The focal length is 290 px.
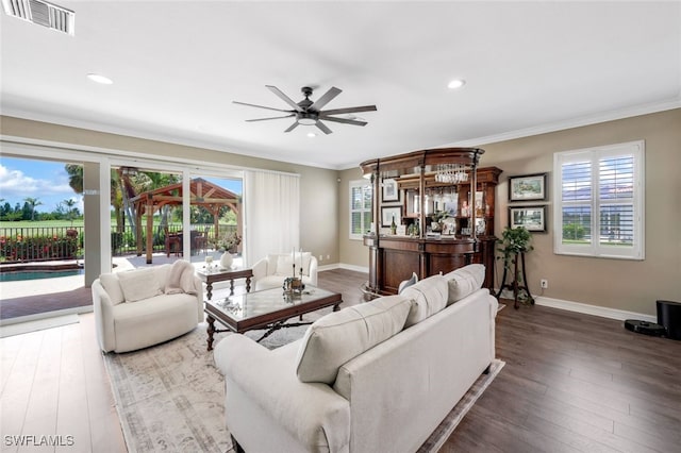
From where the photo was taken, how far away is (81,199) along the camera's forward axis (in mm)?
4074

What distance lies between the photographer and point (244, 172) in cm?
560

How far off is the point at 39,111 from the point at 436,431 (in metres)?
5.42

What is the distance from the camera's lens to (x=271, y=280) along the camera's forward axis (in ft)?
13.4

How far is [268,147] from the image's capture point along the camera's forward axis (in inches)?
214

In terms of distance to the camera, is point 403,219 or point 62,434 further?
point 403,219

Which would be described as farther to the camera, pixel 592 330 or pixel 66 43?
pixel 592 330

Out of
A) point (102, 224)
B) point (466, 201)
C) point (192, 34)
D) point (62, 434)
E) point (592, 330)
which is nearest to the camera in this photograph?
point (62, 434)

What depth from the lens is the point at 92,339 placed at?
3.14 m

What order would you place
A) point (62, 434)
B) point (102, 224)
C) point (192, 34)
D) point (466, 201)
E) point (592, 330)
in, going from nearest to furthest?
point (62, 434) < point (192, 34) < point (592, 330) < point (102, 224) < point (466, 201)

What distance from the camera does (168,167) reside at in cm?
473

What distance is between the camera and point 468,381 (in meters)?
2.08

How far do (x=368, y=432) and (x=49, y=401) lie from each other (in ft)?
7.99

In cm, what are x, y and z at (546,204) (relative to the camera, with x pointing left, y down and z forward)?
(-307, -33, 427)

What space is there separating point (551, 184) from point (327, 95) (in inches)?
147

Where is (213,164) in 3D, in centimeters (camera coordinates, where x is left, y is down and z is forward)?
(230, -113, 518)

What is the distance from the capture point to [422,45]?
2273 mm

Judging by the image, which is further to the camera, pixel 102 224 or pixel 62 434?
pixel 102 224

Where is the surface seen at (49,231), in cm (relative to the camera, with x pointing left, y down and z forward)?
(399, 7, 392)

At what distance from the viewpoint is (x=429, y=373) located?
161 centimetres

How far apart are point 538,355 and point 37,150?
6.32m

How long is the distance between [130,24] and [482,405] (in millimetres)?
3668

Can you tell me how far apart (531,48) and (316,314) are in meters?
3.62
